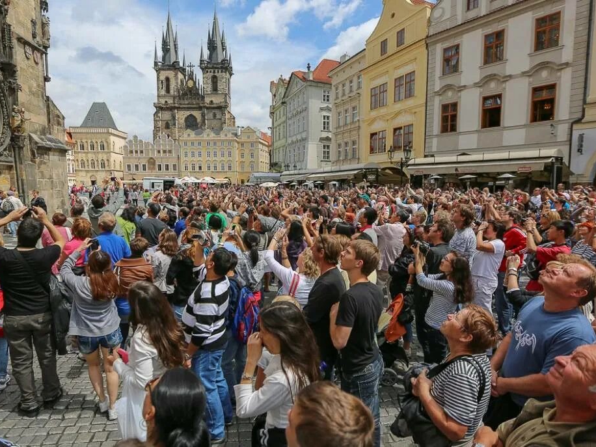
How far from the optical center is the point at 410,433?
93.6 inches

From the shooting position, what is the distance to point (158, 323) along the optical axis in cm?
282

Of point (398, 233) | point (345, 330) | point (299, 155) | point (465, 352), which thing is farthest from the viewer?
point (299, 155)

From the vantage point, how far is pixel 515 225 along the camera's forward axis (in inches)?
238

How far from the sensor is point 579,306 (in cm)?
256

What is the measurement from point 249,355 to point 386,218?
6.50m

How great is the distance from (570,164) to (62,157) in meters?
23.9

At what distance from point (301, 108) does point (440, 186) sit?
29848 mm

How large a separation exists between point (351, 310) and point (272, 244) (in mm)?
1541

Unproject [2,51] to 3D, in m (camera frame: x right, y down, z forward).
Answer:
(-9.92, -5.80, 12.15)

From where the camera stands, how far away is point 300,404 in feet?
4.86

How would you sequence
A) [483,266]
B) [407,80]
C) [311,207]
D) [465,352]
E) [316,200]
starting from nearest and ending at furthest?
[465,352] → [483,266] → [311,207] → [316,200] → [407,80]

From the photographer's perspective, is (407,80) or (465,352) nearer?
(465,352)

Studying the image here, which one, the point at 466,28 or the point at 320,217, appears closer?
the point at 320,217

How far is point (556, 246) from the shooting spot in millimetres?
4606

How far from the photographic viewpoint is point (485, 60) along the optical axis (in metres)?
22.1

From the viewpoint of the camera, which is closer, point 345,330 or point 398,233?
point 345,330

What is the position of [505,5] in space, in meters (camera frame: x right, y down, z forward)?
(11.81, -12.42, 20.70)

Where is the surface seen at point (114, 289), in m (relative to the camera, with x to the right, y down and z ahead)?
(-1.93, 0.70, 3.80)

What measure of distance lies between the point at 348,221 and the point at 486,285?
14.1ft

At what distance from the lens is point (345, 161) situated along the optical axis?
116ft

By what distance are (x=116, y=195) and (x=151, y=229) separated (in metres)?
27.7

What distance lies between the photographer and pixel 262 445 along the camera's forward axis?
2.29m
